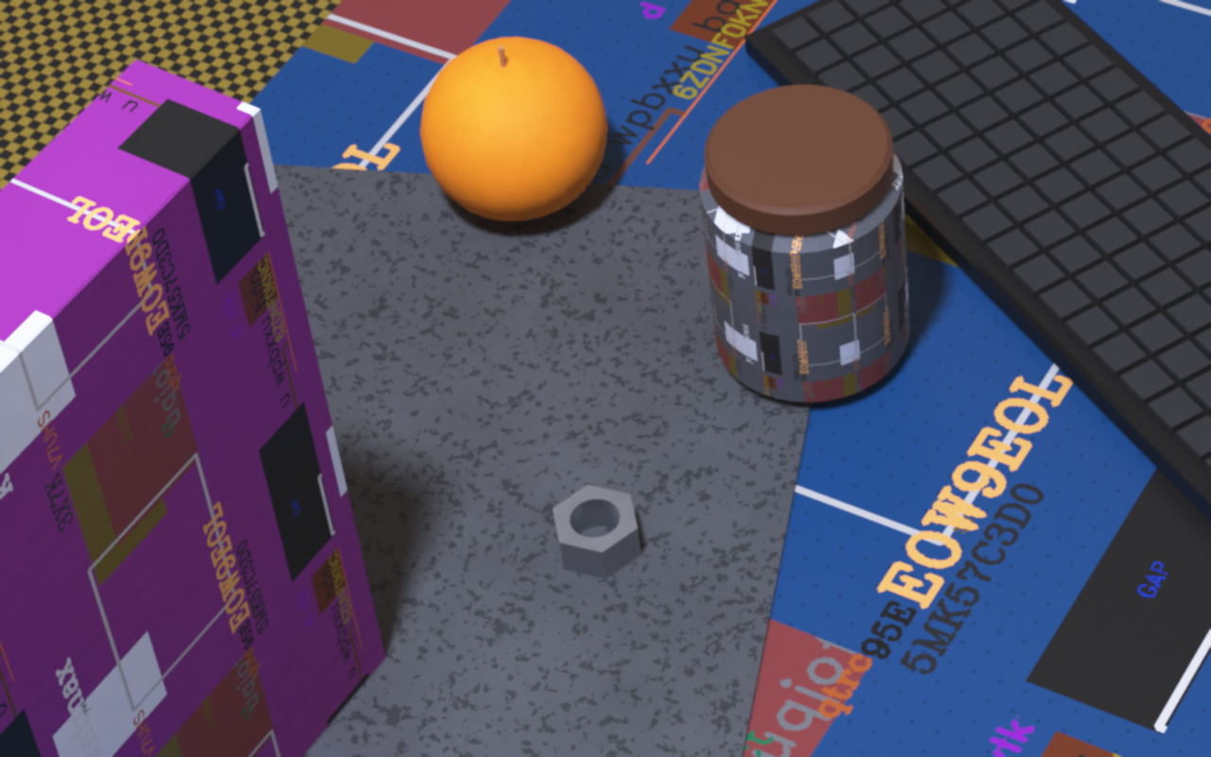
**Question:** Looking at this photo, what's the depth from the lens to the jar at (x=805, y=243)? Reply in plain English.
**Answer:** Depth: 1.40 m.

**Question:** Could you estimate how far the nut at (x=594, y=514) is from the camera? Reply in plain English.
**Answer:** The depth is 1.43 m.

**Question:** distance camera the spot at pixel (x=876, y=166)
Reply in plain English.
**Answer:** Roughly 1.40 m from the viewpoint.

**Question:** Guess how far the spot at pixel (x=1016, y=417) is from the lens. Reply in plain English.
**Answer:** Close to 1.46 m.

